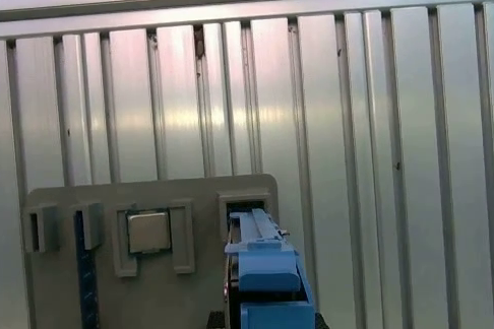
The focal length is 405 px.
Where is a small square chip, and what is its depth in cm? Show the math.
Position in the image: (150, 230)
Edge pixels: (128, 234), (169, 230)
Apparent size = sqrt((169 - 128)^2 + (234 - 230)^2) = 41 px
True size ≈ 3.2 cm
Depth = focal length * true size / apparent size = 405 * 3.2 / 41 = 31.6 cm
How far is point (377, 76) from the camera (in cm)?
34.2
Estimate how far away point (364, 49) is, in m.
0.343
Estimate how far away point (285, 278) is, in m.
0.116
